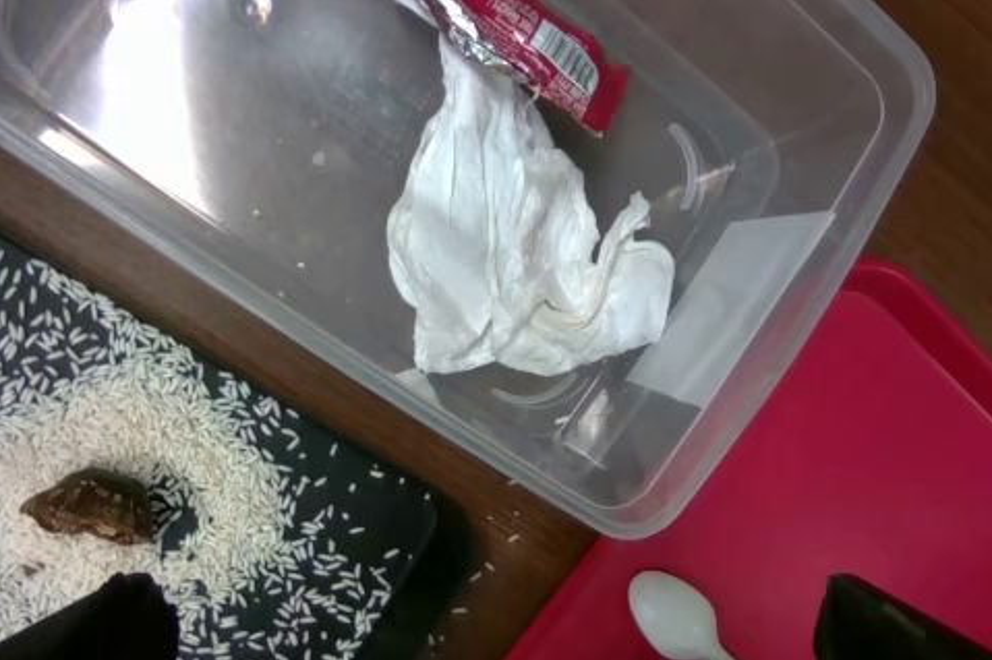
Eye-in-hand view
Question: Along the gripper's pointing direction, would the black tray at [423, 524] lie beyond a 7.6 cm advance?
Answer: yes

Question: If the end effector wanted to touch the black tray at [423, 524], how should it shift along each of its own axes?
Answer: 3.1 cm to the left, then 11.9 cm down, then 16.6 cm forward

